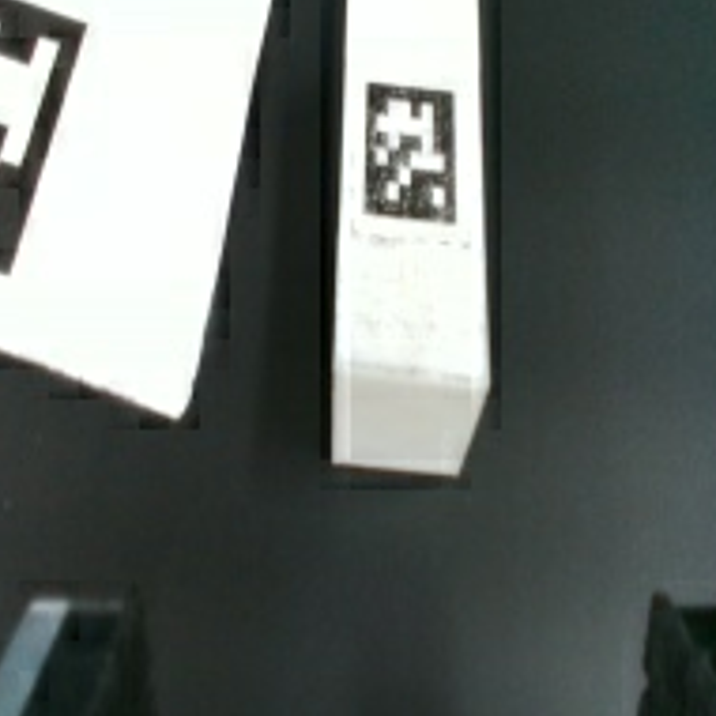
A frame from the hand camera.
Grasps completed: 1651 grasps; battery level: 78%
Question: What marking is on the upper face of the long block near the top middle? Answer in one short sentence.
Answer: It has a square-patterned black and white tag, like a fiducial marker, printed on it.

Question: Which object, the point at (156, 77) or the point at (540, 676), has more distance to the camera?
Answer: The point at (156, 77).

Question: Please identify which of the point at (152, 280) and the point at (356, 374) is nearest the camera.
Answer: The point at (356, 374).

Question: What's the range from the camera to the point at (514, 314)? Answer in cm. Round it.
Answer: 15 centimeters.

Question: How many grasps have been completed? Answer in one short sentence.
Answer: 1651 grasps have been completed.

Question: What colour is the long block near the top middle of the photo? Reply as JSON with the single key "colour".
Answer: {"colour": "white"}

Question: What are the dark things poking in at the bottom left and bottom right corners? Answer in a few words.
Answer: The gripper's fingers

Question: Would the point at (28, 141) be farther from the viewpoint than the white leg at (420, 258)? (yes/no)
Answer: Yes.

